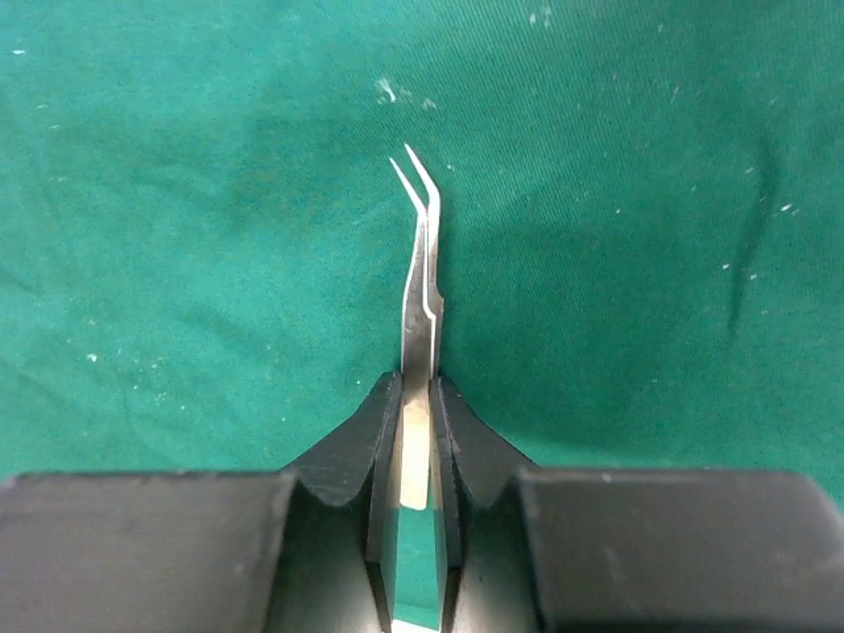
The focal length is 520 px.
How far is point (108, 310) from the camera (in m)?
0.164
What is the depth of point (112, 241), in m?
0.150
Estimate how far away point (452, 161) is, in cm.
11.7
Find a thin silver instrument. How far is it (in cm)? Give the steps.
Location: (423, 302)
Edges: (402, 326), (440, 325)
Size in pixels = √((440 − 402)² + (326 − 325)²) = 38 px
Real size ≈ 1.0 cm
Depth = focal length × real size / size in pixels = 520 × 1.0 / 38 = 13.7 cm
